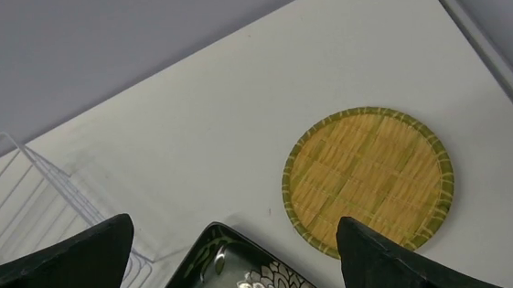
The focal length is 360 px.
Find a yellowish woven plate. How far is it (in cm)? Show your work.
Location: (369, 165)
Endpoints: (283, 189), (452, 171)
Apparent size = √((452 - 283)² + (189 - 171)²) = 170 px
True size ≈ 17.9 cm
Depth = focal length · true size / apparent size = 360 · 17.9 / 170 = 37.9 cm
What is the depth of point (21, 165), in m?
0.64
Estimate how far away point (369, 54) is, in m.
0.45
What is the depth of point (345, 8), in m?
0.48
